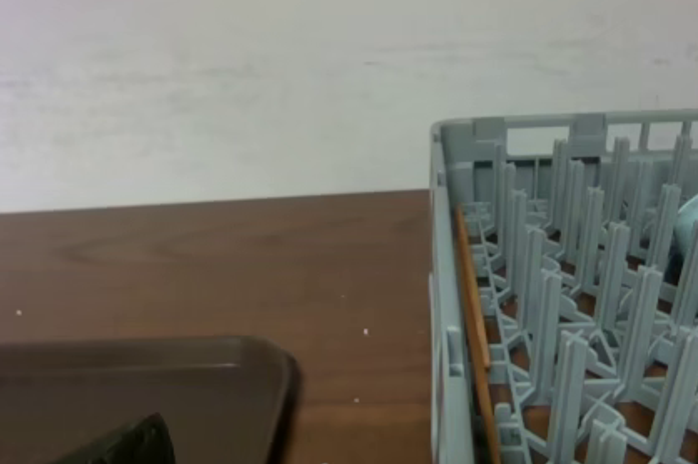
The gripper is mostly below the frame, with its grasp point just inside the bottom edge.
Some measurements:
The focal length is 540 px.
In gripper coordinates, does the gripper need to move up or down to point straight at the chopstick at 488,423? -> down
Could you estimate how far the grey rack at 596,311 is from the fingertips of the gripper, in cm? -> 29.5
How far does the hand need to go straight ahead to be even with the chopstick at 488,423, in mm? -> 156
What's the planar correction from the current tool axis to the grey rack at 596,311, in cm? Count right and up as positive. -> (11.6, -11.2)
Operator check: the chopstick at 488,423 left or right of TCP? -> right
